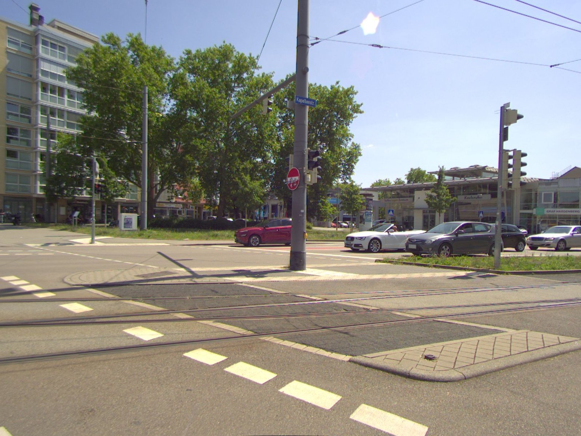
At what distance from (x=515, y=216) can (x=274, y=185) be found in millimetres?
34691

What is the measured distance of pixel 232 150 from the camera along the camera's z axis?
116 feet

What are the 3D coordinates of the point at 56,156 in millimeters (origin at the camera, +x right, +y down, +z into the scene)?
(-25868, -6511, 39339)

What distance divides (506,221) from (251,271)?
52320 millimetres

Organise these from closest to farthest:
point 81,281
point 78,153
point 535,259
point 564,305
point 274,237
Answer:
point 564,305, point 81,281, point 535,259, point 274,237, point 78,153

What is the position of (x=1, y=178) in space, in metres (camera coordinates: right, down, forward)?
(-33.58, -4.41, 41.35)

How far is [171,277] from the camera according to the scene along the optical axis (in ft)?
25.6

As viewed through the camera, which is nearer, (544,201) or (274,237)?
(274,237)

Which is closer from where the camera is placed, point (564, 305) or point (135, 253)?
point (564, 305)

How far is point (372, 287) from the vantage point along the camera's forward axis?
7.66 metres

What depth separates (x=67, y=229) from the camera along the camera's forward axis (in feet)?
81.2

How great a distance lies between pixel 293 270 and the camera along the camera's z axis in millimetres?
9267

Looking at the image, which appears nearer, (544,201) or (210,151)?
(210,151)

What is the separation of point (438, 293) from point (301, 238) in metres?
3.86

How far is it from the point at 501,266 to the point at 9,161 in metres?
51.1

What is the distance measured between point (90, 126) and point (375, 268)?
39.0m

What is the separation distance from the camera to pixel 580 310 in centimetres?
602

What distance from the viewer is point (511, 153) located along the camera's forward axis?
1063 centimetres

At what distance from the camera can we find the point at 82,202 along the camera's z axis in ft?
163

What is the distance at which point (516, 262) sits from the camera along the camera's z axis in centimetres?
1125

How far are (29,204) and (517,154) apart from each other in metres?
51.0

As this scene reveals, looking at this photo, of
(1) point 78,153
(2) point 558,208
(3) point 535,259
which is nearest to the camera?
(3) point 535,259

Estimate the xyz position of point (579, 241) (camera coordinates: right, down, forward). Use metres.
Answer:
(17.53, 1.37, 21.82)
